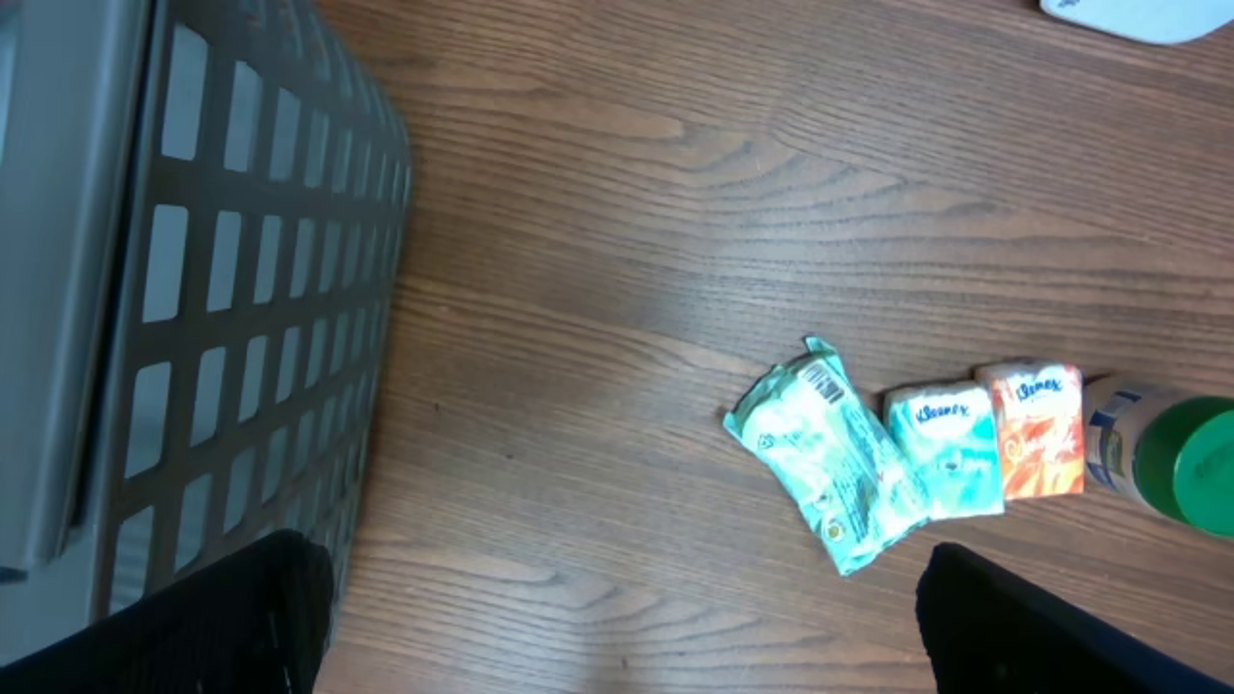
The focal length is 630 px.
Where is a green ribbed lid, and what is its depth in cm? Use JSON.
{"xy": [1184, 455], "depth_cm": 29.7}
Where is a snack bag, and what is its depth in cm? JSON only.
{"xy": [1034, 386], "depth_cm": 35.0}
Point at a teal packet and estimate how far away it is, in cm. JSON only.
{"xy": [803, 423], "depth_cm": 35.7}
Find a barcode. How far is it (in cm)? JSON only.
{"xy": [816, 374], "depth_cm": 35.6}
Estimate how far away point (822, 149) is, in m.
0.36
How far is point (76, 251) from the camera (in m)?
0.09
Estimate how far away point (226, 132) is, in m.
0.14
